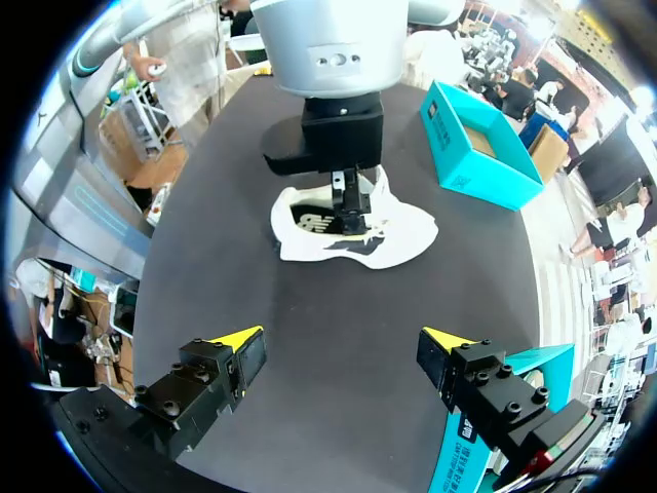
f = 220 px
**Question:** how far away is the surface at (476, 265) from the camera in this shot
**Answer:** It's 41.3 cm away.

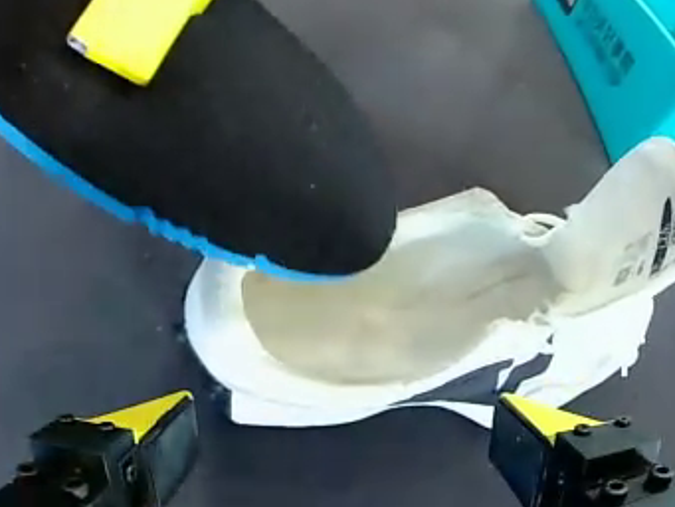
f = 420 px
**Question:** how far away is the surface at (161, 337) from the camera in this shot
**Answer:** It's 23.7 cm away.

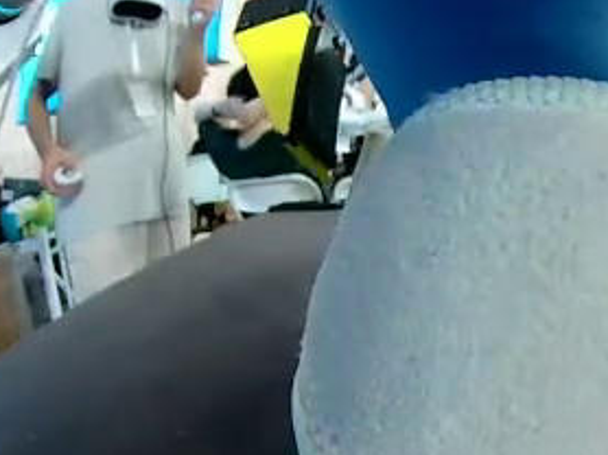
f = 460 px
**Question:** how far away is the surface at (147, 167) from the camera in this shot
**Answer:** It's 107.8 cm away.

